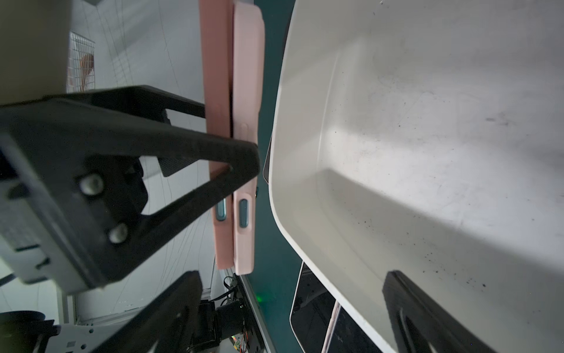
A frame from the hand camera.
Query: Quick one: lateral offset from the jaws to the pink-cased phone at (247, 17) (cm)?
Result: Left 1.7 centimetres
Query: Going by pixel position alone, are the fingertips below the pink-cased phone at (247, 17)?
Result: Yes
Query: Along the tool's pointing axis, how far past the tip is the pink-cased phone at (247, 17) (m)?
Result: Approx. 0.037 metres
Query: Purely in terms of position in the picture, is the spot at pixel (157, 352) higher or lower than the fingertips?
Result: Lower
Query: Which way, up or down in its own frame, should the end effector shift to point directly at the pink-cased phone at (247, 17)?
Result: Up
